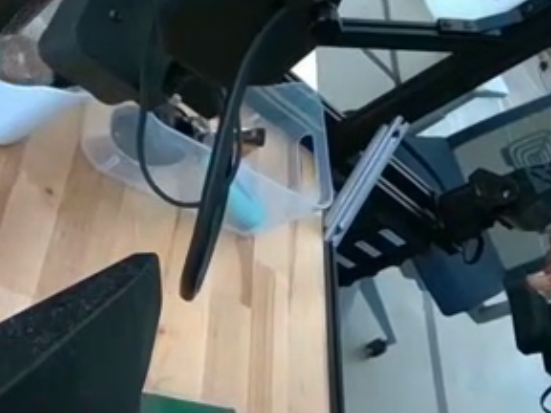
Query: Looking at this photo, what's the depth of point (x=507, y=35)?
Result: Its depth is about 0.557 meters.
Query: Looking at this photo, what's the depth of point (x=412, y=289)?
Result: Its depth is about 2.529 meters.
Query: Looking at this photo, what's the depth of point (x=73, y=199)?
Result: Its depth is about 0.426 meters.
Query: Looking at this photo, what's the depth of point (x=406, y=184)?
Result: Its depth is about 0.804 meters.
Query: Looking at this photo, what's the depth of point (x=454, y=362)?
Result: Its depth is about 2.554 meters.
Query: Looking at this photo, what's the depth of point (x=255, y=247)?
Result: Its depth is about 0.549 meters.
